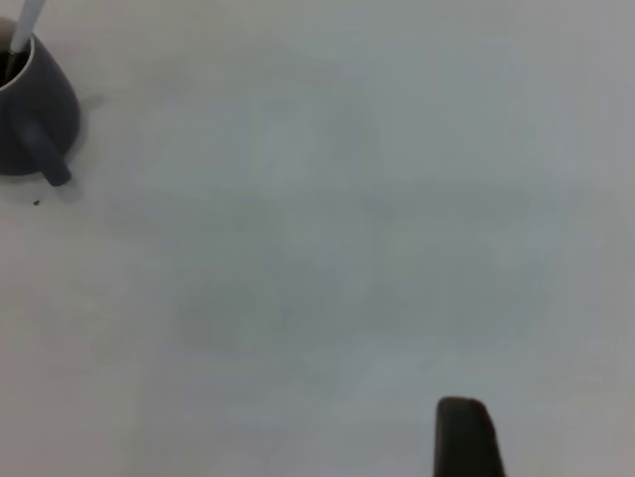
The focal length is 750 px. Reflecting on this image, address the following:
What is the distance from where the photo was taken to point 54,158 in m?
0.550

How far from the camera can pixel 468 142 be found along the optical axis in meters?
0.582

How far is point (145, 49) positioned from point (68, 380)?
0.293 metres

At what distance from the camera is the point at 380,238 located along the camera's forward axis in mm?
541

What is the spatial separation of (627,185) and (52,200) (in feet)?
1.406

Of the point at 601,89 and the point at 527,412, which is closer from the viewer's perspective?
the point at 527,412

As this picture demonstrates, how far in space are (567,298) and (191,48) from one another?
36.8 centimetres

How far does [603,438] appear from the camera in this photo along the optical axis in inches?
18.23

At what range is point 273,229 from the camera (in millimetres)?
548

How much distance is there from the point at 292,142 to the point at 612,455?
1.040ft

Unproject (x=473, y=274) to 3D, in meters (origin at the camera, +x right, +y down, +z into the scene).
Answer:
(0.109, 0.025, 0.524)

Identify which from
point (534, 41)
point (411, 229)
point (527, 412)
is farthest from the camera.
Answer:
point (534, 41)

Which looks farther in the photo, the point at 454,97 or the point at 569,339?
the point at 454,97

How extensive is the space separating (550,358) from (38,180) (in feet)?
1.292

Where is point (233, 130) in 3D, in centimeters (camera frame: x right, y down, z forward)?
(-6.7, -8.6, 59.6)

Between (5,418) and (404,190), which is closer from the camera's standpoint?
(5,418)

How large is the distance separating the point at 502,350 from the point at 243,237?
19.9 cm

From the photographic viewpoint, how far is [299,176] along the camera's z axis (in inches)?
22.48

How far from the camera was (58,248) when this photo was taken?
546mm

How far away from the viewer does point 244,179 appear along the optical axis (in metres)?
0.571

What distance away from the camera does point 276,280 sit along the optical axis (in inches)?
20.73

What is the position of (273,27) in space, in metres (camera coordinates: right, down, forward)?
(-0.038, -0.182, 0.651)

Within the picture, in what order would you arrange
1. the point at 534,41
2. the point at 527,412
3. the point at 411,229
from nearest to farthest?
1. the point at 527,412
2. the point at 411,229
3. the point at 534,41
